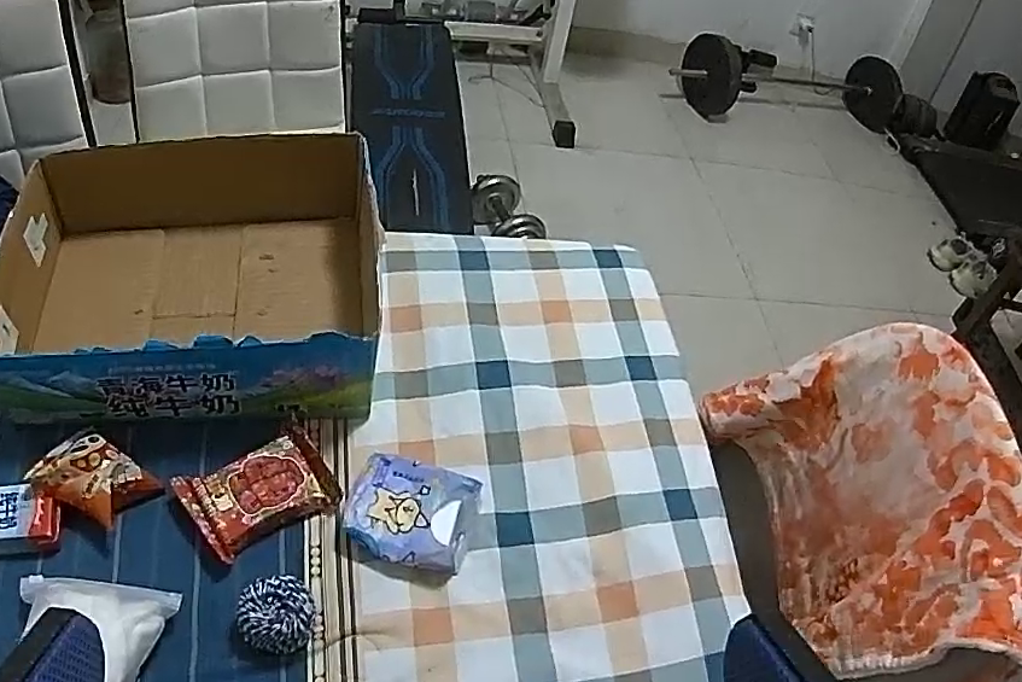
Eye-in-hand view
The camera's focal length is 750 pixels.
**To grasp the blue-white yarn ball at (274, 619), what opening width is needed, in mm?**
55 millimetres, roughly.

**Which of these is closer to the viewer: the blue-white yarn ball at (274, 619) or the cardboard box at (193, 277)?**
It's the blue-white yarn ball.

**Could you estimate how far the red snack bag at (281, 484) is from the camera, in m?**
Maybe 0.563 metres.

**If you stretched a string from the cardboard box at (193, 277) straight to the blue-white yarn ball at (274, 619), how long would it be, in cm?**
Approximately 36.4 centimetres.

